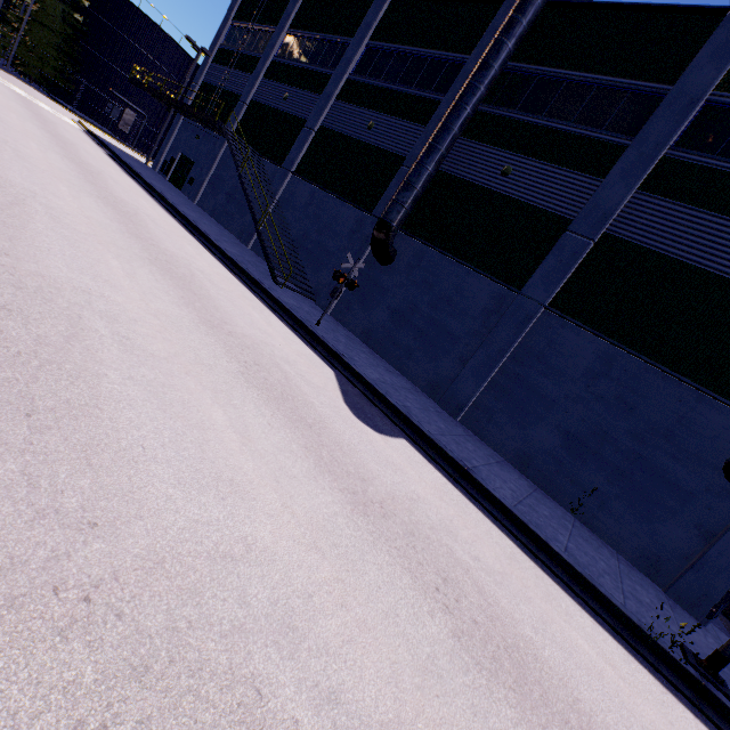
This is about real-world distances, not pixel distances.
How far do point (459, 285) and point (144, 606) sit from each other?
13.7 meters

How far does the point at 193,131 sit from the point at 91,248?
26795 millimetres

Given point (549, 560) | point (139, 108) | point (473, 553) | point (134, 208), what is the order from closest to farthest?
point (473, 553) < point (549, 560) < point (134, 208) < point (139, 108)

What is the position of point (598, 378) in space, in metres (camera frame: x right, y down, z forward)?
(7.22, 0.41, 11.30)

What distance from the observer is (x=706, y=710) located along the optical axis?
575 cm

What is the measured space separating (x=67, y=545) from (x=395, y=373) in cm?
1224

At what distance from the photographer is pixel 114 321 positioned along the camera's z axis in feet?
18.0

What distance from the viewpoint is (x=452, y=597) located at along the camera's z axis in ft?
14.8

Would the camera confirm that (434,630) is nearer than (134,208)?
Yes

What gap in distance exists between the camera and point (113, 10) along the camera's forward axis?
37.0 m

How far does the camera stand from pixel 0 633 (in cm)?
193

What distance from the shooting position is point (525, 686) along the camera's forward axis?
12.9 ft

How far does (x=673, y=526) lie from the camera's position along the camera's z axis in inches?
386

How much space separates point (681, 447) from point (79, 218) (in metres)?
16.6

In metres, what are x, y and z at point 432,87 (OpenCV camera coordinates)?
(3.10, -12.70, 16.69)

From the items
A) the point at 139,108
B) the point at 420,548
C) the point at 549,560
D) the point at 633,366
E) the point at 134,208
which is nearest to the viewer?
the point at 420,548

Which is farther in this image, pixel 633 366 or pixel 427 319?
pixel 427 319

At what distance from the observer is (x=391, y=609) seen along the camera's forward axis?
374 centimetres

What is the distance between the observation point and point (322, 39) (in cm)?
2153

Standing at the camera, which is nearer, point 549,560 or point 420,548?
point 420,548

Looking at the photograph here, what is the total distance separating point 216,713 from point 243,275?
45.9 ft

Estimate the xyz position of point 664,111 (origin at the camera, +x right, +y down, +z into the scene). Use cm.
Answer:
(933, -791, 1138)

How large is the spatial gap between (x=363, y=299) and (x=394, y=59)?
1253cm
